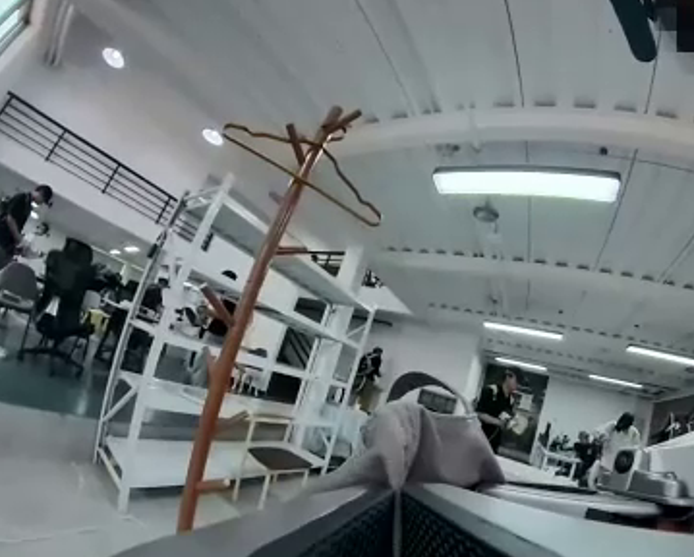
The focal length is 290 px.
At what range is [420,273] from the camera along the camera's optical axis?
426.5cm

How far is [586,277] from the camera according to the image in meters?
2.543

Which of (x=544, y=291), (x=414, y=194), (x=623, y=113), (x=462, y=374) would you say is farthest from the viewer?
(x=462, y=374)

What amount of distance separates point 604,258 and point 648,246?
0.478 meters

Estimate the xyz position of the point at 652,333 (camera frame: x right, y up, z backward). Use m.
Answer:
(4.409, -0.600, -2.839)

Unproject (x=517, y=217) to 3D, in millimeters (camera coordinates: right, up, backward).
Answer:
(1530, 611, -2423)

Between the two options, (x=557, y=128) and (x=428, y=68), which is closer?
(x=557, y=128)

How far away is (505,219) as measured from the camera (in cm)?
251.1

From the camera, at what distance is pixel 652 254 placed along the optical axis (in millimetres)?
1834

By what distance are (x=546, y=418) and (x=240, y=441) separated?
570.8cm

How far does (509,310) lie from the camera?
428.6cm

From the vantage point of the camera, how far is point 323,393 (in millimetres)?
3221

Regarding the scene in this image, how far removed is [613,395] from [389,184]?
6.046 m

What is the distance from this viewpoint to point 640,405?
377.1 cm

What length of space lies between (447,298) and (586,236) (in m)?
2.766

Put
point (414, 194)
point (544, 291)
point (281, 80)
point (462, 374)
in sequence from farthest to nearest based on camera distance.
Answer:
point (462, 374)
point (544, 291)
point (414, 194)
point (281, 80)

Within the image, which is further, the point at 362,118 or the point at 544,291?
the point at 544,291

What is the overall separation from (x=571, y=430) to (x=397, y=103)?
6392 mm

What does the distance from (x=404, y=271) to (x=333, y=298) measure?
5.375 feet

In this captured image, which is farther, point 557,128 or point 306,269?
point 306,269

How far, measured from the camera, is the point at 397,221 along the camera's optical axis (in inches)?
131.28

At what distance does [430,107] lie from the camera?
6.017 ft

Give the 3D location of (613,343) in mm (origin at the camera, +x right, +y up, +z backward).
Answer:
(4260, -878, -3451)
